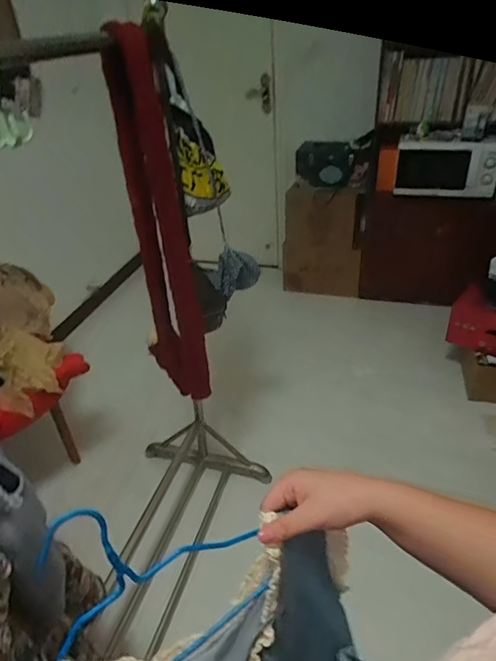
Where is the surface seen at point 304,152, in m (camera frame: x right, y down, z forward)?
(0.222, -0.706, 1.865)

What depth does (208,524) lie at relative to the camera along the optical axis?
161.4 cm

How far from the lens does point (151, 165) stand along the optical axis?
94.0 cm

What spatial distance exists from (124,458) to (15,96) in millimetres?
1374

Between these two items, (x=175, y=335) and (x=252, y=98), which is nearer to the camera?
(x=175, y=335)

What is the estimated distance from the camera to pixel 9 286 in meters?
1.429

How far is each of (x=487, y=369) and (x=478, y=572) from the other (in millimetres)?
1492

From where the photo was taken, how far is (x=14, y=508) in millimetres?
478

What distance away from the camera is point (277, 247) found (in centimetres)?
239.2

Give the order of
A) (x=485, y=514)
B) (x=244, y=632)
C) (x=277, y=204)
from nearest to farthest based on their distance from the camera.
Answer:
(x=485, y=514) → (x=244, y=632) → (x=277, y=204)

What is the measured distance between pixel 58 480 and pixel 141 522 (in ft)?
1.087

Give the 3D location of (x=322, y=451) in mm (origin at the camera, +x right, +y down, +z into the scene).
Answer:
(323, 528, 2050)

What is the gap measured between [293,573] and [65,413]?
52.56 inches

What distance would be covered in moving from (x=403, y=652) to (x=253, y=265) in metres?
0.871

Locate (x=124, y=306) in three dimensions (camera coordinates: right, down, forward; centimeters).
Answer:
(-51.4, -10.2, 196.5)

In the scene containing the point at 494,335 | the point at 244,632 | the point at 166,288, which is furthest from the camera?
the point at 494,335

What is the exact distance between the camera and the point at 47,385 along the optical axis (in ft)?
4.165

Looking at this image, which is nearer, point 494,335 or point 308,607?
point 308,607

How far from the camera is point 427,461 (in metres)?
1.956

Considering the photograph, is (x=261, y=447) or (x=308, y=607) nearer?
(x=308, y=607)

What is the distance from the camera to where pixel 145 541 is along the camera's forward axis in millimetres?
1588

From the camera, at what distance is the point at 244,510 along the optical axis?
5.204 ft

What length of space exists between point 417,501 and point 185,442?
1232 mm
